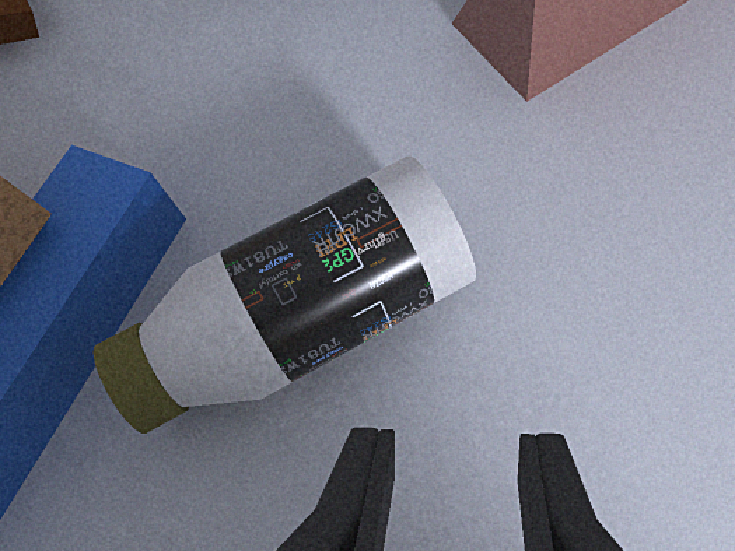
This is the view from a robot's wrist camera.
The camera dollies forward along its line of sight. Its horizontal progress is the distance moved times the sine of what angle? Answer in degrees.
26
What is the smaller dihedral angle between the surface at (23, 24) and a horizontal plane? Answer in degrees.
90
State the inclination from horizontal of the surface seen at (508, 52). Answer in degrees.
90
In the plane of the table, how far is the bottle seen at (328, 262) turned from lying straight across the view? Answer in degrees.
28
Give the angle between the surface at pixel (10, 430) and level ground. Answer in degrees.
90
